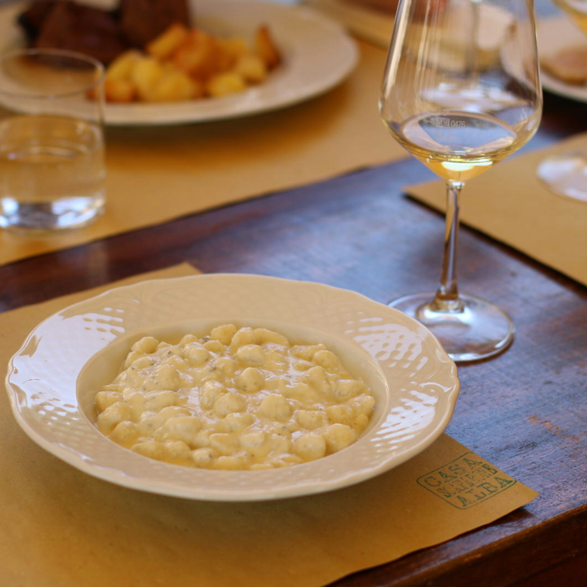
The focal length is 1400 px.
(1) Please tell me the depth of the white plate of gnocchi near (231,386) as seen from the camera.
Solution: 81.9 centimeters.
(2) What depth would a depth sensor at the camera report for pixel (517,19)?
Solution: 89.3 centimeters.
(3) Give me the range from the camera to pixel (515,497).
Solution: 80.7 centimeters.
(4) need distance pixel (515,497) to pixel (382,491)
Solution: 7.7 centimeters.
